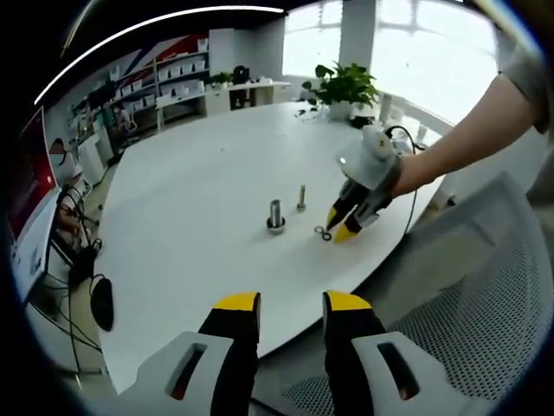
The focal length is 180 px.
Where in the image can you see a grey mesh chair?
[472, 303]

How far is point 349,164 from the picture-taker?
0.742 feet

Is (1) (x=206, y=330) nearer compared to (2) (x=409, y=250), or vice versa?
(1) (x=206, y=330)

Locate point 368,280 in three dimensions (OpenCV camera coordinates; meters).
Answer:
(0.139, 0.119, 0.280)

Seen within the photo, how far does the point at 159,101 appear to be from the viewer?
6.035ft

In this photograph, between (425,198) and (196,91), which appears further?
(196,91)

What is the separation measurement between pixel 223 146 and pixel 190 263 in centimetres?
47.8

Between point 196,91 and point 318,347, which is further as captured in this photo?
point 196,91

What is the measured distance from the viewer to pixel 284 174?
49.5 cm

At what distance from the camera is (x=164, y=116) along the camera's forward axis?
3595 millimetres

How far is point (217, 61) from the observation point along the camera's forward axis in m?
3.454

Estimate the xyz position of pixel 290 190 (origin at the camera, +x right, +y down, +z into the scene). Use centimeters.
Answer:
(0.6, -5.1, 44.5)

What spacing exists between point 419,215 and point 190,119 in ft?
15.307

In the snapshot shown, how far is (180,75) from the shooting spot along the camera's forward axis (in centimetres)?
315.8

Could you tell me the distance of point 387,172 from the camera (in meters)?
0.215

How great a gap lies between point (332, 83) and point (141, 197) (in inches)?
39.05

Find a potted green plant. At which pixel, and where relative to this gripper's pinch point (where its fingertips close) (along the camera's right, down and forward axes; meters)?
(344, 87), offset (0.293, -0.692, 0.637)

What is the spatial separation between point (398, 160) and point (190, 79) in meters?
5.424

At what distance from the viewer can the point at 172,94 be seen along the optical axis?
3416 mm
